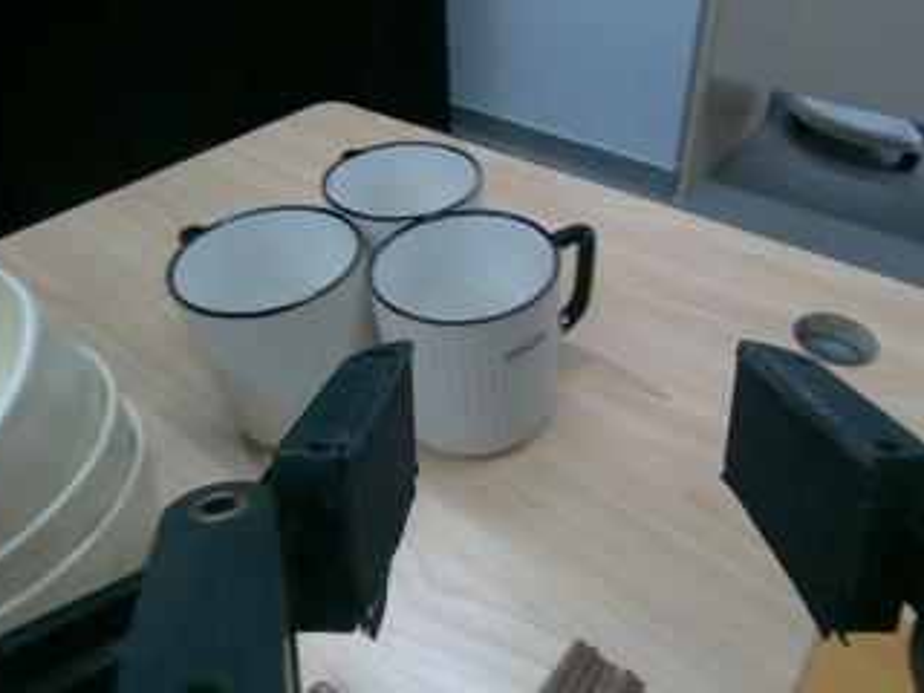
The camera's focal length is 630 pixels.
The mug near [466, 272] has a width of 8.1 cm.
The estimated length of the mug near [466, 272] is 12.1 cm.
